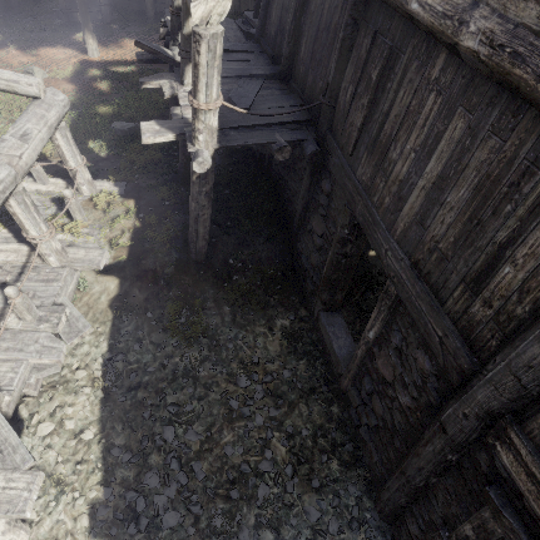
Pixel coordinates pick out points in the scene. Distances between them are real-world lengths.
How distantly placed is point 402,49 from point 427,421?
435 centimetres

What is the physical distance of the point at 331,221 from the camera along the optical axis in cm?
686

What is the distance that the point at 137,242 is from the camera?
858 cm

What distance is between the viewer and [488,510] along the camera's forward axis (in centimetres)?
396

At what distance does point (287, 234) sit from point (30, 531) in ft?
22.3

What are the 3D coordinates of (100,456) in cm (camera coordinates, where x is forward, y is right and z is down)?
(660, -279, 305)

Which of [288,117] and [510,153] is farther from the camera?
[288,117]

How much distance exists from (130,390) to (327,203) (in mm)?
4877

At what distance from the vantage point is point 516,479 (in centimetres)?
363

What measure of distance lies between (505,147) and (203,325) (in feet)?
20.2

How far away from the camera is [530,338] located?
327 centimetres

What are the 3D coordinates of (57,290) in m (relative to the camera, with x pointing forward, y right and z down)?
(7.23, -3.93, 0.36)

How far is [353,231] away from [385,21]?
9.19ft

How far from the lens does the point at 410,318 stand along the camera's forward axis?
4.96m

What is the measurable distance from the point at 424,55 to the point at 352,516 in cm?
662

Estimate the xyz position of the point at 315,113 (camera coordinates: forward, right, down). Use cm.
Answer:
(712, 80, -282)

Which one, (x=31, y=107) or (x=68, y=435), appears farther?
(x=31, y=107)

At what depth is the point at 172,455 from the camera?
6.70m

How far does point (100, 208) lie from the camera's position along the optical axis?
8934mm

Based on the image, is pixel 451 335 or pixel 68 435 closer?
pixel 451 335

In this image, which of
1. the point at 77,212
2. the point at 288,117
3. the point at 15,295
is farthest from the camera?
the point at 77,212

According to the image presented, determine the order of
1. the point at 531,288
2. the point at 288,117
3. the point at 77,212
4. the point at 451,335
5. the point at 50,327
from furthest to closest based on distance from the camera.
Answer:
the point at 77,212
the point at 288,117
the point at 50,327
the point at 451,335
the point at 531,288

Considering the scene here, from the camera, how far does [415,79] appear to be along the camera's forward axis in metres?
4.53
